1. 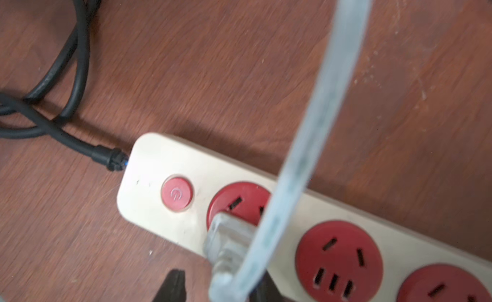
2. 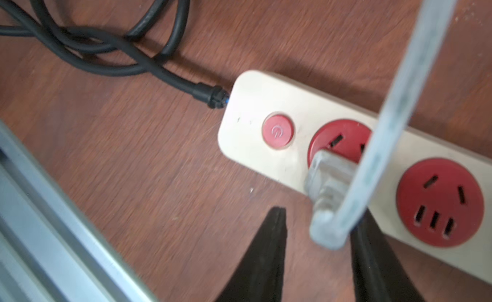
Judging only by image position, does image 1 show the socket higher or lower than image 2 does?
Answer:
lower
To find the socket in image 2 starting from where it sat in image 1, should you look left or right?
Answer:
right
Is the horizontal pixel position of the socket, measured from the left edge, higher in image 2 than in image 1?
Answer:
yes
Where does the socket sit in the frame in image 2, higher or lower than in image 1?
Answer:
higher
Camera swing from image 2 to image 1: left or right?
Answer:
right
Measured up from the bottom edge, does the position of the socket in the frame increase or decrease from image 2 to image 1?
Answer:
decrease
